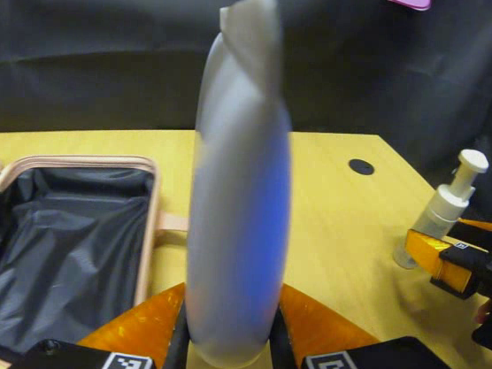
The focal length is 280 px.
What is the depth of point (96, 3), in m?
0.37
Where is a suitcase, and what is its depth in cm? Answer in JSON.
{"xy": [25, 249], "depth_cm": 24.6}
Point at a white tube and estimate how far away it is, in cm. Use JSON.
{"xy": [239, 214], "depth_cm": 7.4}
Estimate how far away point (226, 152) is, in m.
0.07
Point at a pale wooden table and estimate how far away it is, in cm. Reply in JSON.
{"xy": [343, 232], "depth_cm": 34.8}
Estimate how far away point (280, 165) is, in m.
0.07
